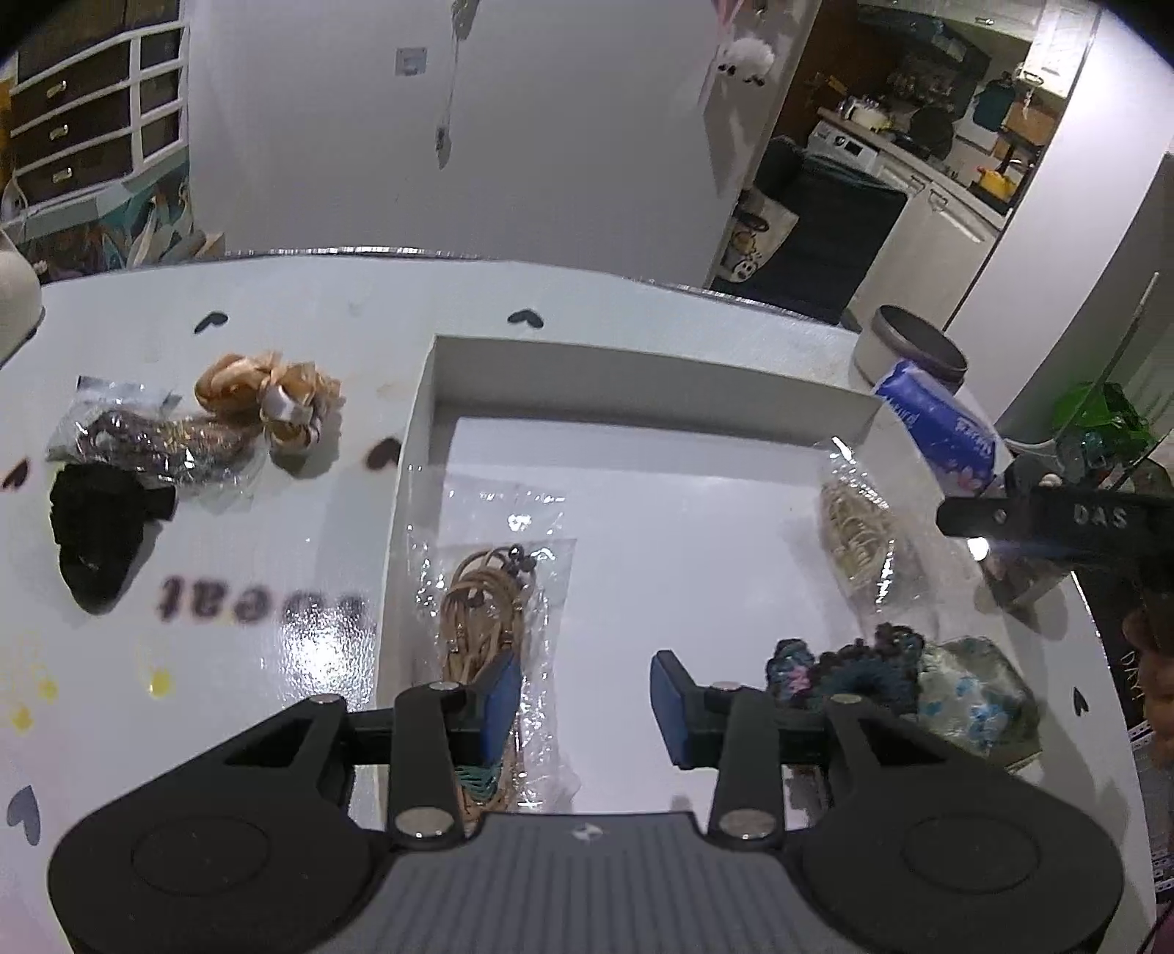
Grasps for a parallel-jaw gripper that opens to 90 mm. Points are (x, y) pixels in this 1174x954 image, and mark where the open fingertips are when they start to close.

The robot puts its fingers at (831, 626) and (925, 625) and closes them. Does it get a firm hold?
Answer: No

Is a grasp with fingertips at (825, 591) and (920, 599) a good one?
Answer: Yes

